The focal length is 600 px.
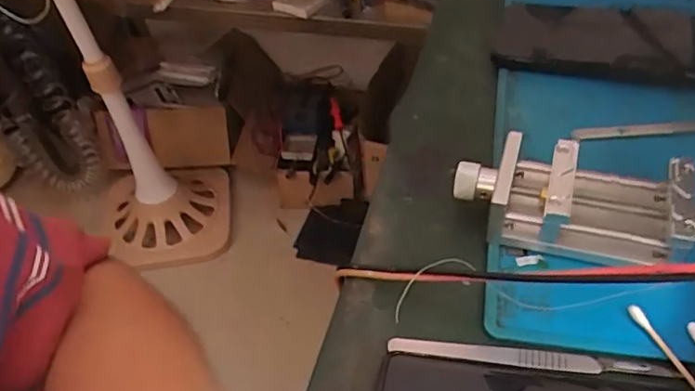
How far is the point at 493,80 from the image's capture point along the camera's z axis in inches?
16.49

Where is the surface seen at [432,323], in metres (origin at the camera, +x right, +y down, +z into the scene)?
(0.043, 0.065, 0.296)

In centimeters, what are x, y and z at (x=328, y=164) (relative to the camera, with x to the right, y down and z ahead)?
(-4.2, -6.5, 133.4)

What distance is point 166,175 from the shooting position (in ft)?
4.428

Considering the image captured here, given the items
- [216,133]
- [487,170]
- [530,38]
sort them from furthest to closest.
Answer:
1. [216,133]
2. [530,38]
3. [487,170]

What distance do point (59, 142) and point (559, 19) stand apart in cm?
118.0

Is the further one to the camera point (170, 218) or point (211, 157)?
point (211, 157)

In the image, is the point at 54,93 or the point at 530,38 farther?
the point at 54,93

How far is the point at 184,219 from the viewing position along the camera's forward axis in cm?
132.2

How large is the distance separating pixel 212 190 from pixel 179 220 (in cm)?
10.8

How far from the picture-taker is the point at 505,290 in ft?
0.973

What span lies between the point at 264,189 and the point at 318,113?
0.212m

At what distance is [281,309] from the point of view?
1.249 meters

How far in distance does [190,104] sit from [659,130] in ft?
3.967

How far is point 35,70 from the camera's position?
4.006ft

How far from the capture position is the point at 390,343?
11.08 inches

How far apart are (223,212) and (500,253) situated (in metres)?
1.087

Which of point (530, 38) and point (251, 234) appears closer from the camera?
point (530, 38)

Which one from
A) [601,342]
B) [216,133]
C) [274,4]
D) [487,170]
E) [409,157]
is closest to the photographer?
[601,342]

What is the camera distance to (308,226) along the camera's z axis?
132.7cm

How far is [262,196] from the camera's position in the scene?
137.1 centimetres

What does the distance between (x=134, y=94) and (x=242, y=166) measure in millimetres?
318

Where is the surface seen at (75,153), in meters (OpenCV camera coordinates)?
(-0.629, -0.094, 1.409)
